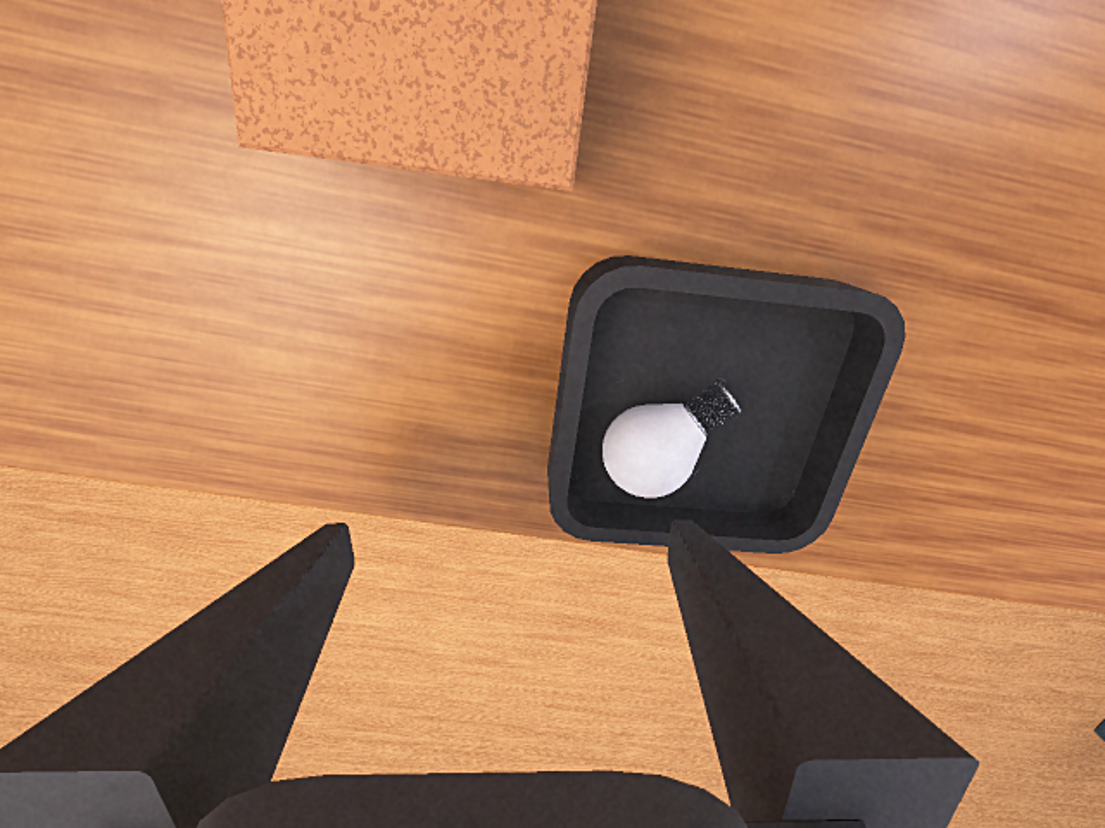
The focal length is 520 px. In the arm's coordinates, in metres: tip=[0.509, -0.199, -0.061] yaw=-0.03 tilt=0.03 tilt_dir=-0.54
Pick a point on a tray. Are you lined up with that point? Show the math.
Tray: pixel (767, 366)
Where the gripper would land: (513, 494)
Gap right in the image ≈ 0.078 m
Gap up in the image ≈ 0.046 m
Image right, in the arm's axes = (cos(yaw), sin(yaw)) = (cos(-0.03), sin(-0.03)) = (1.000, -0.030)
Image up, in the arm's axes = (-sin(yaw), cos(yaw)) = (0.030, 1.000)
Move = gap right × image right + gap up × image up = 0.078 × (1.000, -0.030) + 0.046 × (0.030, 1.000) = (0.079, 0.044) m
Goal = tip + move = (0.509, -0.199) + (0.079, 0.044) = (0.588, -0.155) m
Length of the move = √(0.079² + 0.044²) = 0.090 m
Lined up (within 0.02 m)? 0.090 ≥ 0.02, so no
